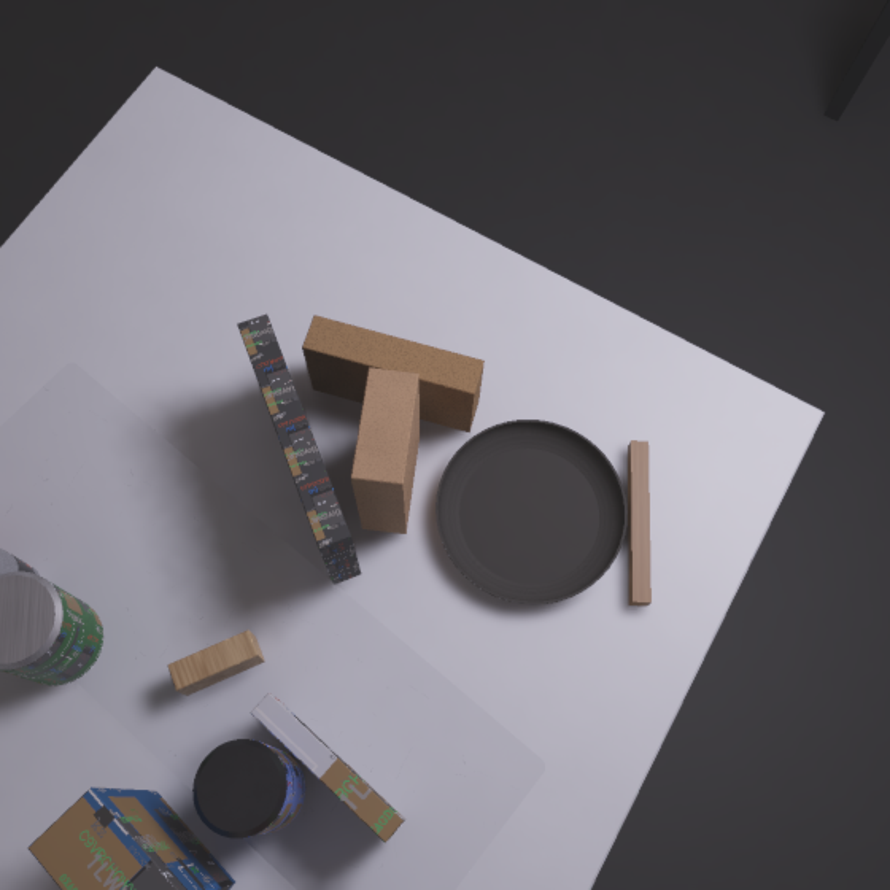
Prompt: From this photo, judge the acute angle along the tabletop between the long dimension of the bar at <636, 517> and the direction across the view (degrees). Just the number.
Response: 87

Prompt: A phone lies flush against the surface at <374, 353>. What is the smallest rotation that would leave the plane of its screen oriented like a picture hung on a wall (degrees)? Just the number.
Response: 90

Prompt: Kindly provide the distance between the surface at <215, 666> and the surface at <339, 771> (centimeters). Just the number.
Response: 14

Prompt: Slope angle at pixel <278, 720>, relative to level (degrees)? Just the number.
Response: 0

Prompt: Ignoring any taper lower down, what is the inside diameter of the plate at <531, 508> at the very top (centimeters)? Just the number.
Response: 16

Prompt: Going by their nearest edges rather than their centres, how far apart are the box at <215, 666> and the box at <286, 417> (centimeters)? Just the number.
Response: 8

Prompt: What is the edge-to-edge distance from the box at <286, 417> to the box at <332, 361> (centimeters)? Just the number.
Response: 2

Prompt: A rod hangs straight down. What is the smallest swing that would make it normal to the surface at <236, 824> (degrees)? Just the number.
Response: 2

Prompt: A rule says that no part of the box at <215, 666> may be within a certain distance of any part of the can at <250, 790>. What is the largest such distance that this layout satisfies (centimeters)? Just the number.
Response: 6

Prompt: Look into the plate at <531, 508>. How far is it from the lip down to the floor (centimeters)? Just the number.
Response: 2

